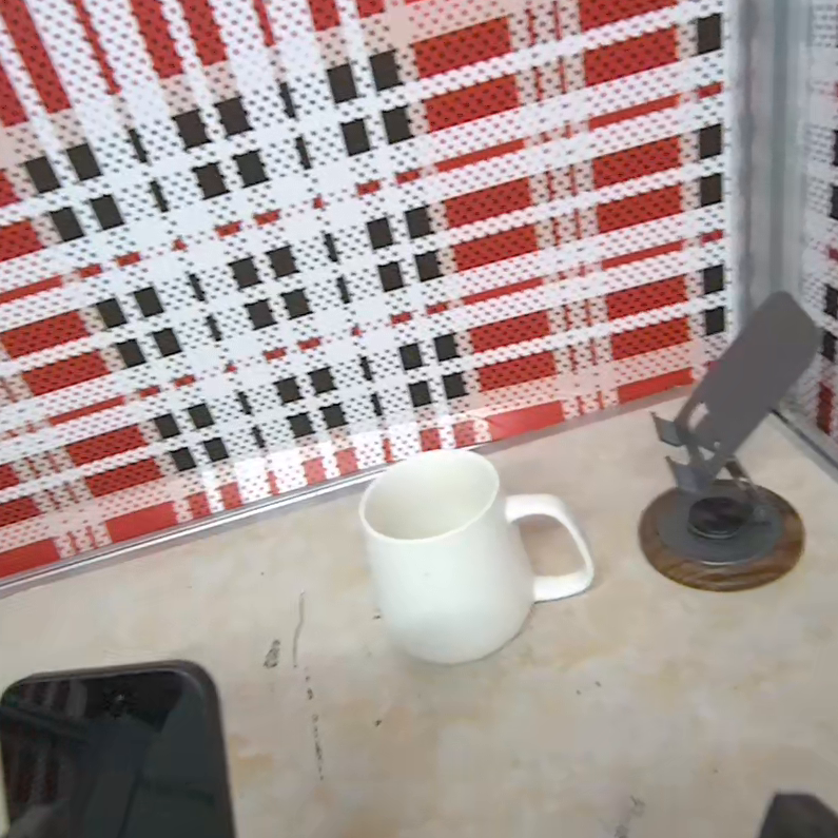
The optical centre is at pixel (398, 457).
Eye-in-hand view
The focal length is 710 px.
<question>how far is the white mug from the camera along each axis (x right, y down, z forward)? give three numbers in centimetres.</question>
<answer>2.1, 6.5, 37.7</answer>
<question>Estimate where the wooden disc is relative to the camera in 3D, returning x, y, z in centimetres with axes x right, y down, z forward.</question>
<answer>15.5, 6.2, 41.7</answer>
